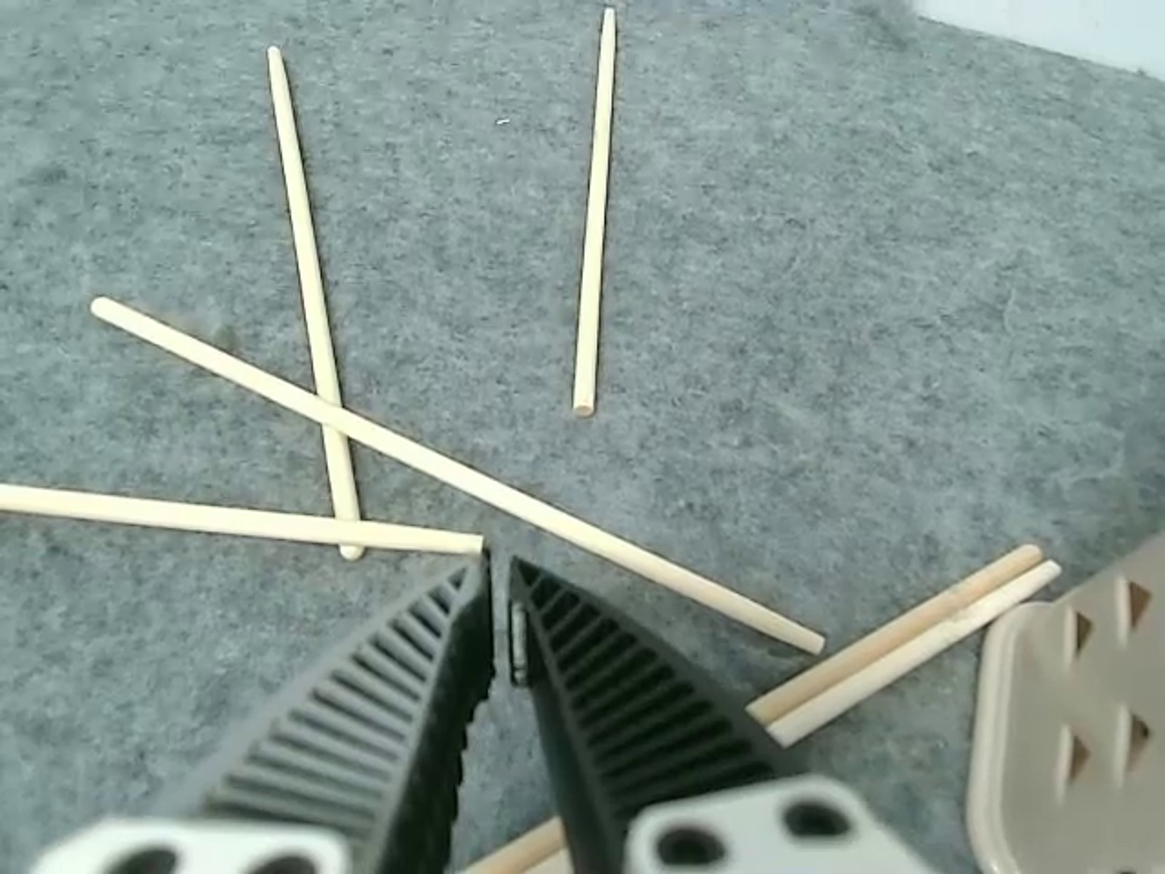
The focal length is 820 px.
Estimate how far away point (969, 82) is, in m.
0.325
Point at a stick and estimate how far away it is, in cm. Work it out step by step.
Position in the image: (212, 359)
Endpoints: (92, 304), (822, 647)
Apparent size = √((822 - 92)² + (647 - 304)²) = 807 px
Real size ≈ 20.2 cm
Distance from the camera = focal length · real size / apparent size = 820 · 20.2 / 807 = 20.5 cm
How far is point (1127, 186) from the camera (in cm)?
30.2
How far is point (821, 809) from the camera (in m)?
0.074
